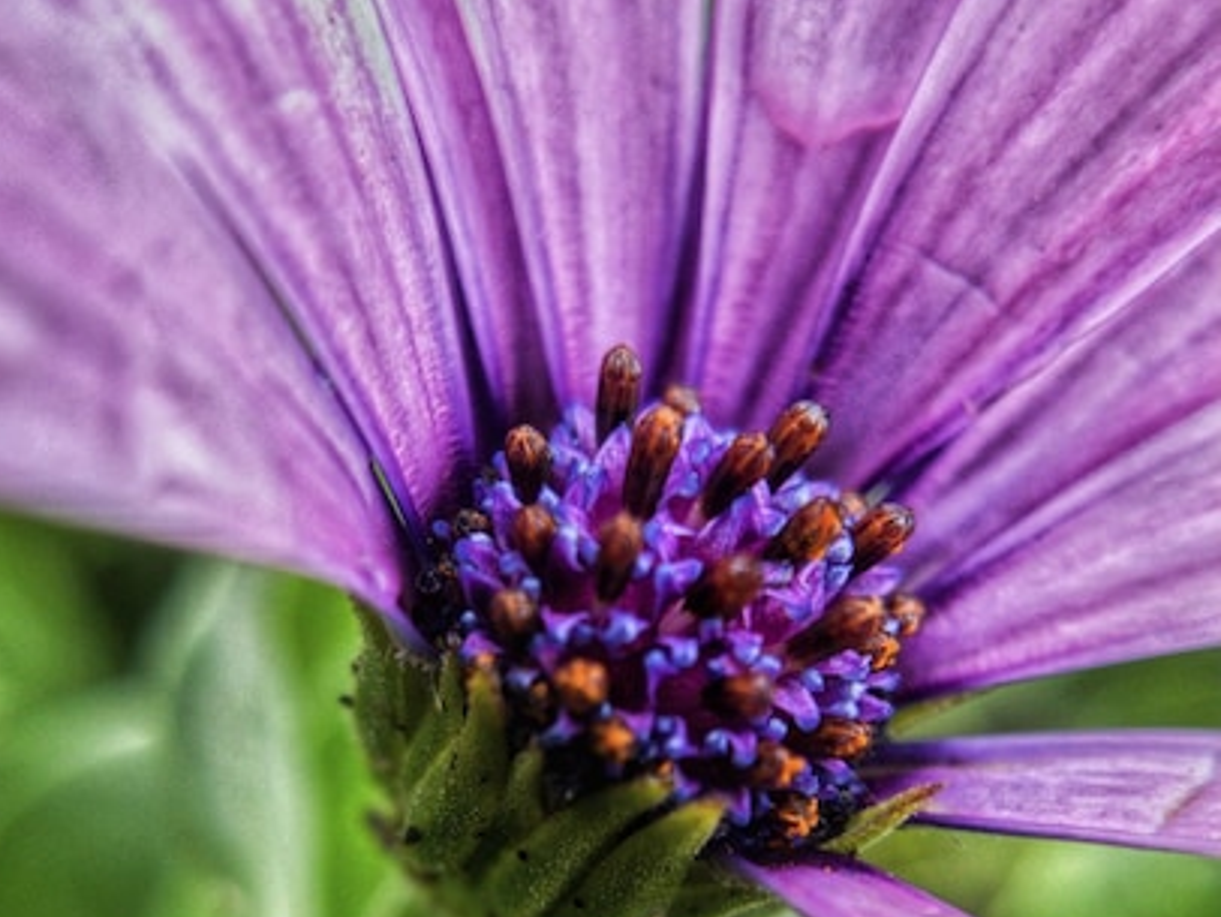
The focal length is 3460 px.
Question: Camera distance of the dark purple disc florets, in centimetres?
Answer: 9.4 centimetres

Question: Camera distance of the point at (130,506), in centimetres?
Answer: 6.9 centimetres

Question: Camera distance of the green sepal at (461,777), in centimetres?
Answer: 8.6 centimetres

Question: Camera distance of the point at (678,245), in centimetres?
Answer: 9.9 centimetres

